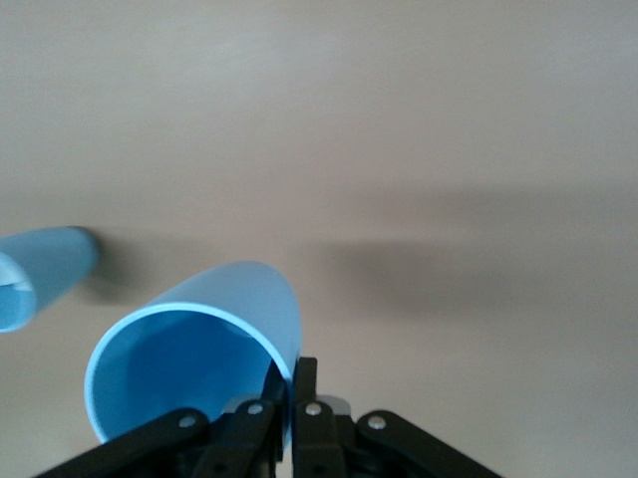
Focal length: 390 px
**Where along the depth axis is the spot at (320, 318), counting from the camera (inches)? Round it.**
Roughly 16 in.

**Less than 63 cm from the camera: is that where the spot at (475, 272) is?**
Yes.

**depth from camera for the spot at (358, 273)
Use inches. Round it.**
15 in from the camera.

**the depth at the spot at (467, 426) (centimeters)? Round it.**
Its depth is about 44 cm.

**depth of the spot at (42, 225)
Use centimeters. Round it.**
Depth: 40 cm.

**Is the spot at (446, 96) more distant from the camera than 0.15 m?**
Yes.

